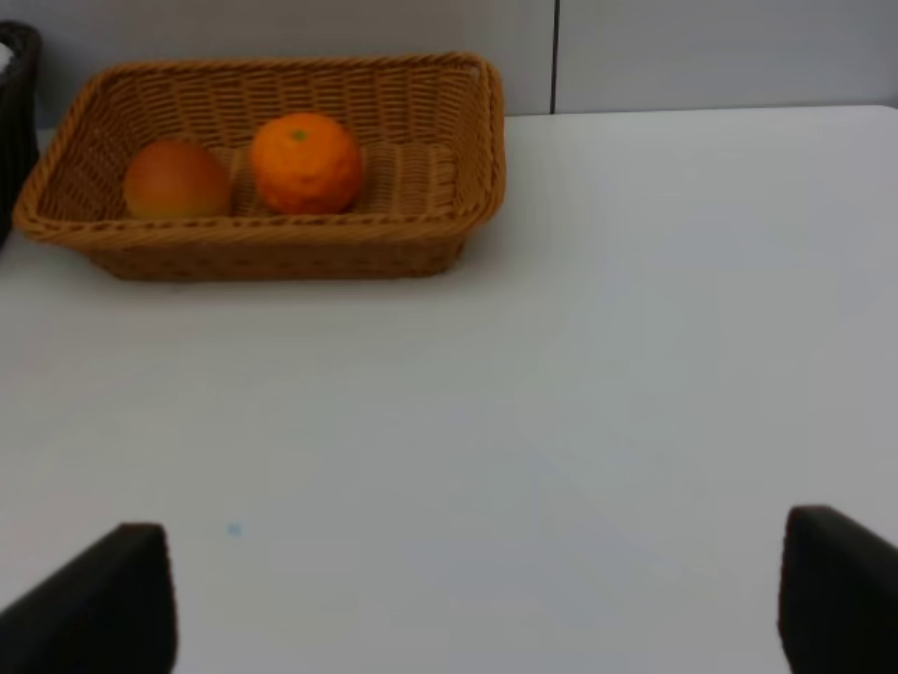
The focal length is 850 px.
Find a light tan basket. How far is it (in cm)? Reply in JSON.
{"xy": [423, 156], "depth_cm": 65.0}
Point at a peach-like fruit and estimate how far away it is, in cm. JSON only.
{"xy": [176, 181], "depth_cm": 55.1}
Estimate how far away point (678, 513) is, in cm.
43.2
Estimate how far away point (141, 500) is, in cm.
45.0
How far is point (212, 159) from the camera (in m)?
0.582
